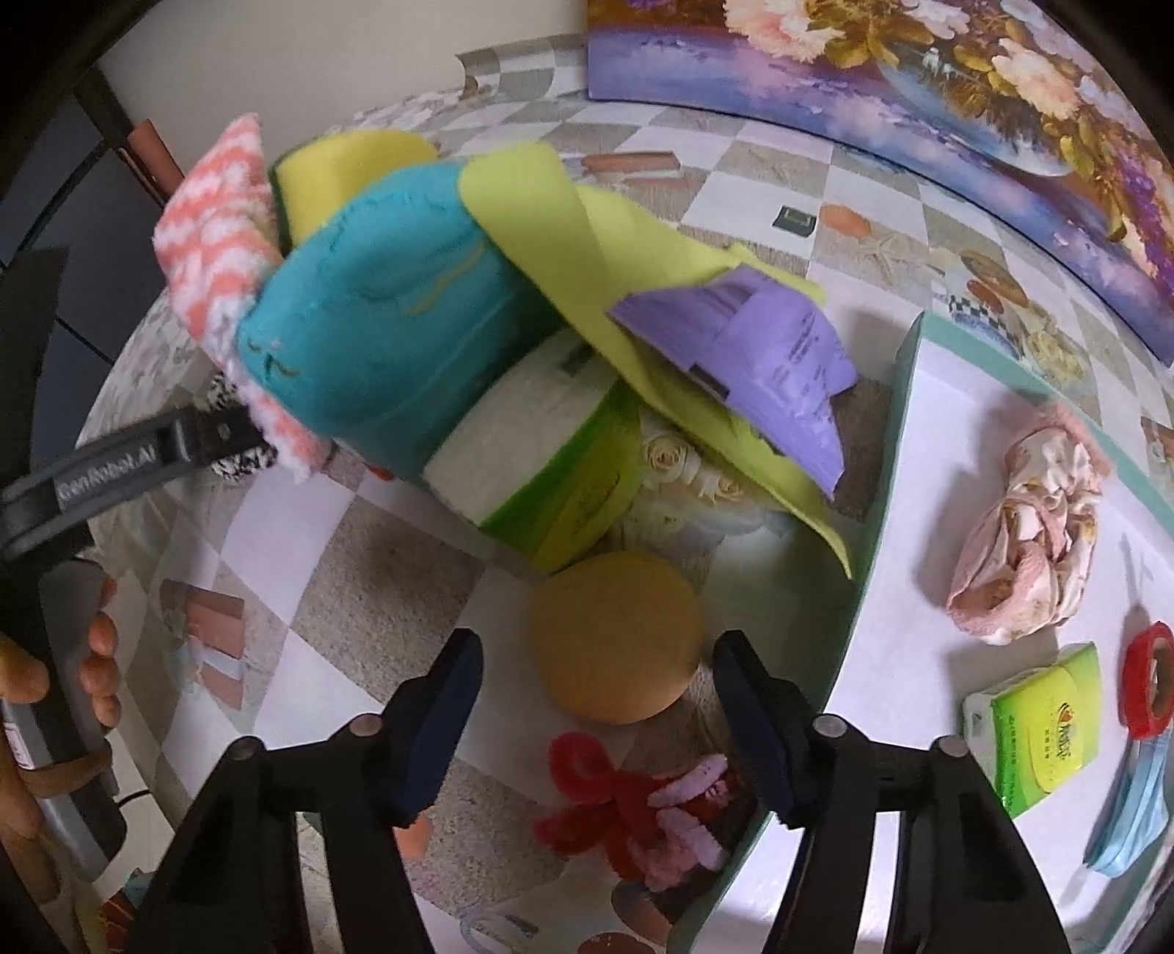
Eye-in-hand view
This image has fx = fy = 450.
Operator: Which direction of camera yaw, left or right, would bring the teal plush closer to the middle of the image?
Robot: left
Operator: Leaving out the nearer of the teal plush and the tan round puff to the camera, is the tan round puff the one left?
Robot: yes
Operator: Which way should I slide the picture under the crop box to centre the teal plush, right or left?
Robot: right
